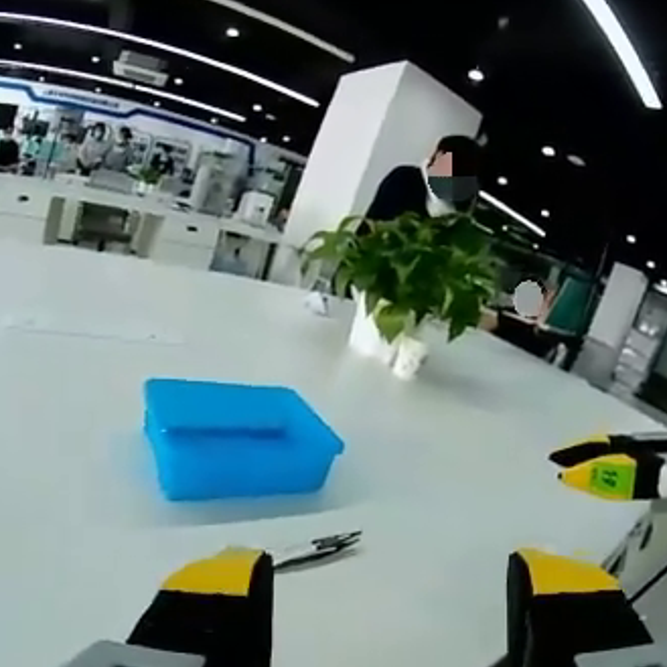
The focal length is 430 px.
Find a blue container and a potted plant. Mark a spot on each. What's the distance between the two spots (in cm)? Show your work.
Blue container: at (260, 461), depth ≈ 33.9 cm
Potted plant: at (416, 270), depth ≈ 77.6 cm
Gap across the image ≈ 29.8 cm
Depth gap = 77.6 − 33.9 = 43.7 cm
Distance = √(gap across the image² + depth gap²) = √(29.8² + 43.7²) = 52.9 cm
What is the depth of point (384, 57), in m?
3.189
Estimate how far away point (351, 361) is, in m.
0.821
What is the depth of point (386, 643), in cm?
24.5
